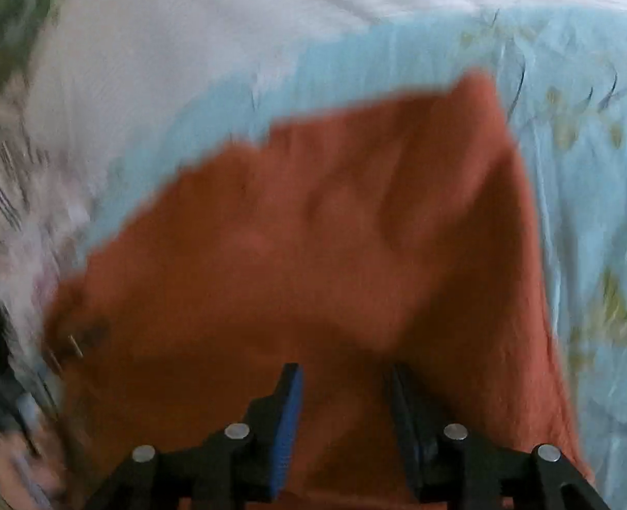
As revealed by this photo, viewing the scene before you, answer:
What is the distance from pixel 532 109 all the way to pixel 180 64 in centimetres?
42.8

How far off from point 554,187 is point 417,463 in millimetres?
147

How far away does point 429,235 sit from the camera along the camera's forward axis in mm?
148

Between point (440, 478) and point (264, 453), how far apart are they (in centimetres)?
4.5

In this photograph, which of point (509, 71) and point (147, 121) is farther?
point (147, 121)

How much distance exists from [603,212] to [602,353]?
70 millimetres

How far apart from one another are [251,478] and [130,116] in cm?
58.2

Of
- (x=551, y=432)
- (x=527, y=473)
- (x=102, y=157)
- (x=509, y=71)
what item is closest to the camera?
(x=527, y=473)

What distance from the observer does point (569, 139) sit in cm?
12.8

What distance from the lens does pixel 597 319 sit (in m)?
0.089

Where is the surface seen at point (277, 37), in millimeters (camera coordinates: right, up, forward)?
(-50, 268, 322)

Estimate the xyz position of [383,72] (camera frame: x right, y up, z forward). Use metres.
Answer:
(0.062, 0.178, 0.265)

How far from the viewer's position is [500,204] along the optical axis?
0.432ft

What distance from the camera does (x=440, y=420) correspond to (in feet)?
0.247

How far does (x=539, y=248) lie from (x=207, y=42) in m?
0.428

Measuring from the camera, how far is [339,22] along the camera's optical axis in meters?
0.295

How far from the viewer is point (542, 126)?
0.142 m

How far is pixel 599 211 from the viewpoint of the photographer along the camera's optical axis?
106 millimetres

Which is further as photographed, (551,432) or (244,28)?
(244,28)

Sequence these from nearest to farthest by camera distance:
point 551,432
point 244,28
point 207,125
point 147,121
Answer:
point 551,432
point 244,28
point 207,125
point 147,121

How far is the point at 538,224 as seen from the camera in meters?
0.128

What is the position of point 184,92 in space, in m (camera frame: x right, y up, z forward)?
(-0.197, 0.248, 0.408)

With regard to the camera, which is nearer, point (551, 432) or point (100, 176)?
point (551, 432)
